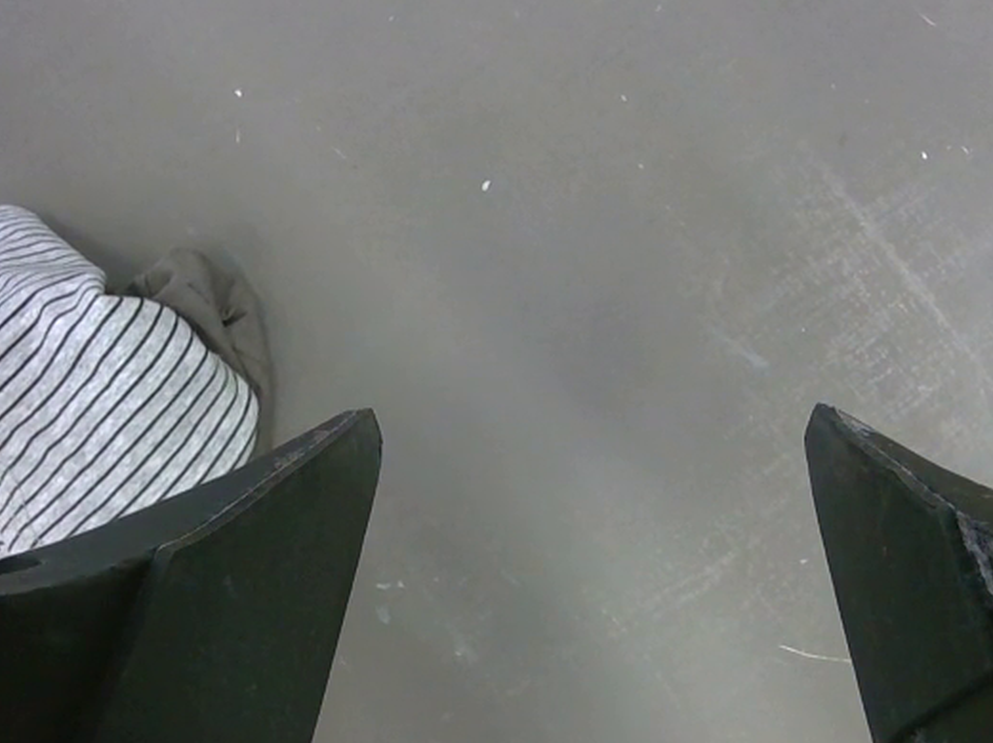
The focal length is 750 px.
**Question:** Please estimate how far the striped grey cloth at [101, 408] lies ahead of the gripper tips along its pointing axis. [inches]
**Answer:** 2.0 in

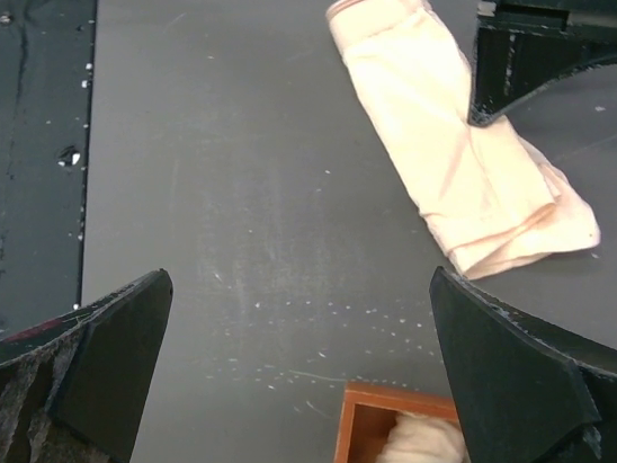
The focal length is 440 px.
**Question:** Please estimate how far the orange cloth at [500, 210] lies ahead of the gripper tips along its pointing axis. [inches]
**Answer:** 4.6 in

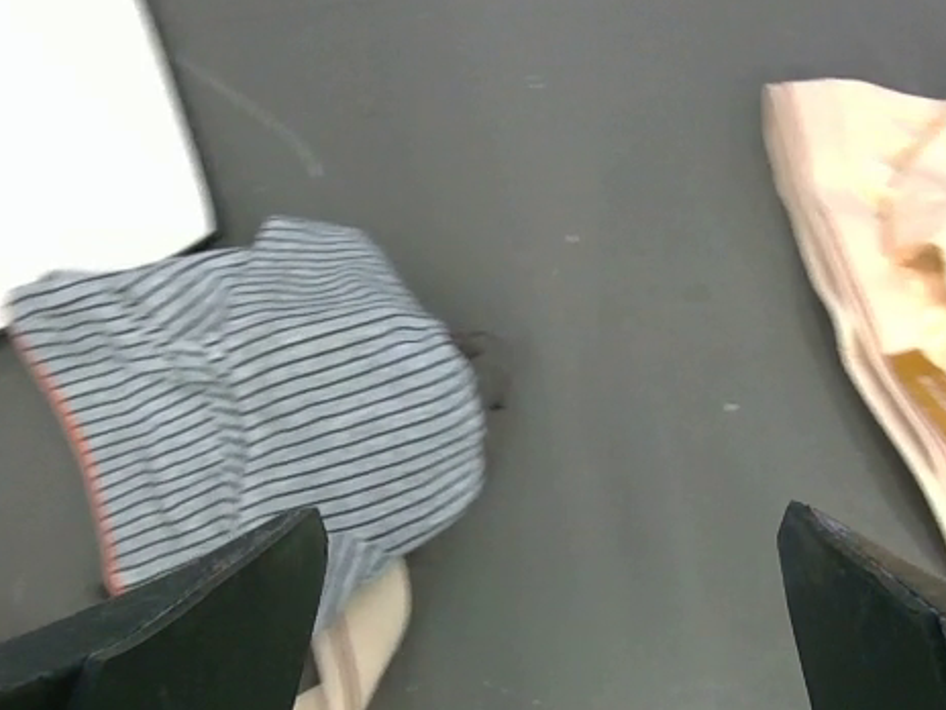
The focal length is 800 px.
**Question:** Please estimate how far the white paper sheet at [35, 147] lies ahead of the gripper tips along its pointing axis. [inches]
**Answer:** 9.9 in

